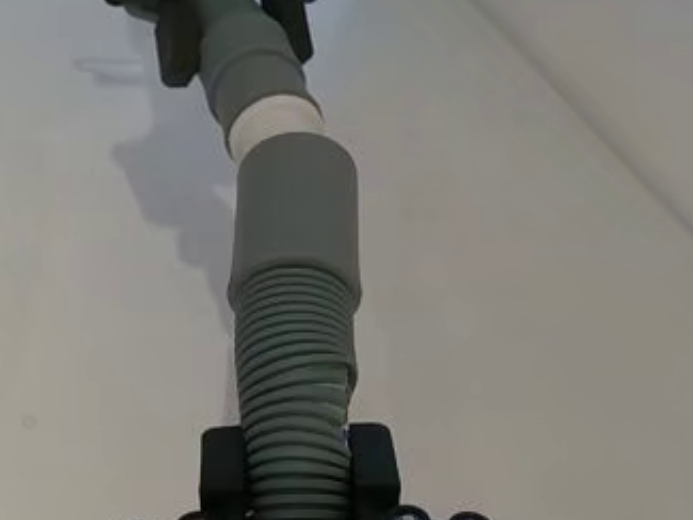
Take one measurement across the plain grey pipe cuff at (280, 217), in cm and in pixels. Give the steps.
Actual size: about 2.8 cm
Opposite edges: (238, 216), (357, 220)
Apparent size = sqrt((357 - 238)^2 + (220 - 216)^2) = 119 px
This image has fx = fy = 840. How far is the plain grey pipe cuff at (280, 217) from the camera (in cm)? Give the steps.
Distance = focal length * actual size / apparent size = 840 * 2.8 / 119 = 19.8 cm
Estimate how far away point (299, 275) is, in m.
0.18
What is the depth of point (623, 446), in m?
0.38
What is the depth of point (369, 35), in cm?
65.3
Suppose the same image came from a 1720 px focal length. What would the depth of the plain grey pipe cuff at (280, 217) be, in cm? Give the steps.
Distance = focal length * actual size / apparent size = 1720 * 2.8 / 119 = 40.5 cm
